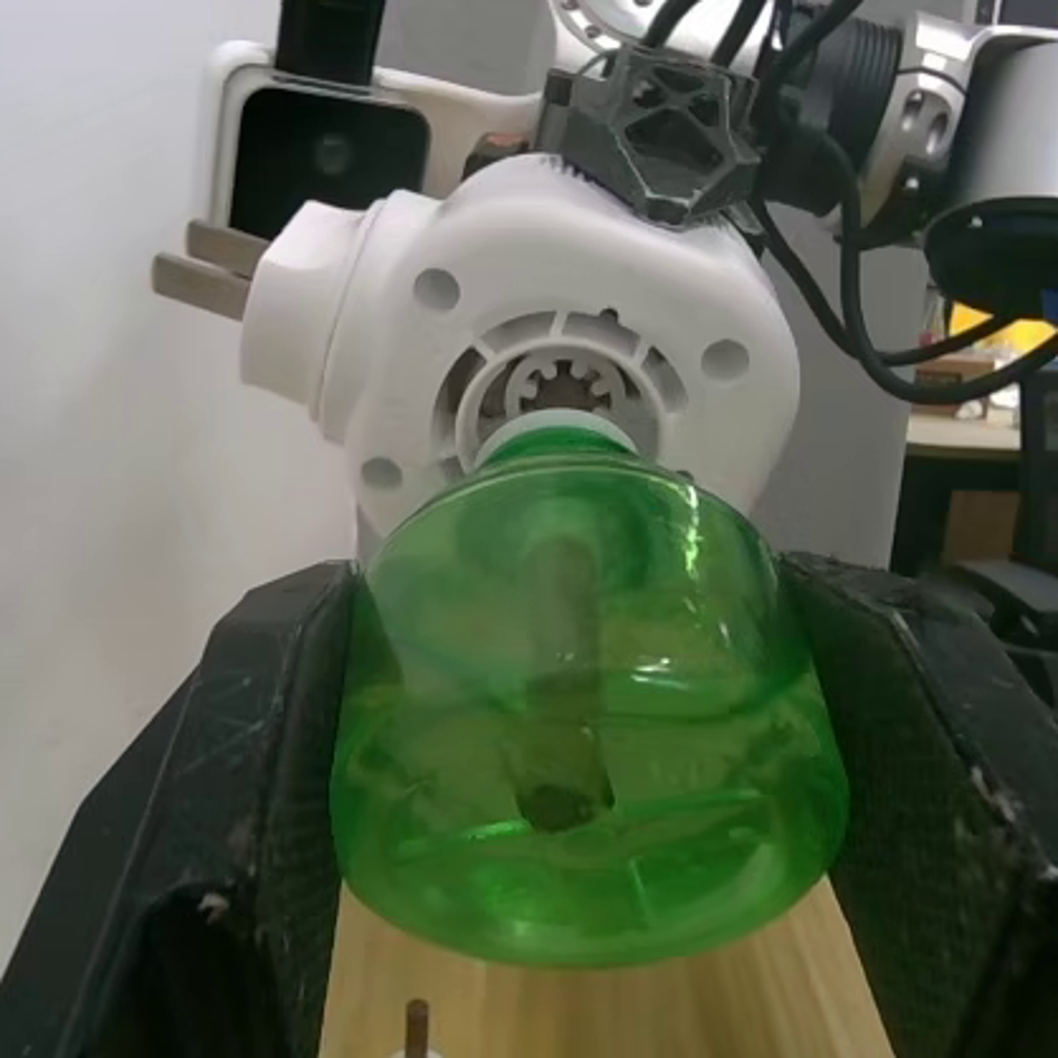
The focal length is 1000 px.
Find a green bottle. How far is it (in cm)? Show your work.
Pixel: (591, 775)
Edge pixels: (347, 673), (826, 715)
Size in pixels = √((826 − 347)² + (715 − 673)²) = 481 px
Actual size ≈ 4.0 cm
Distance = focal length × actual size / size in pixels = 1000 × 4.0 / 481 = 8.3 cm
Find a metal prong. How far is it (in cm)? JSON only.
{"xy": [186, 282], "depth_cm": 20.3}
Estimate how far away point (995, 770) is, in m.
0.06
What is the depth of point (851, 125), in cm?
27.5
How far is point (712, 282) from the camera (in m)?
0.12
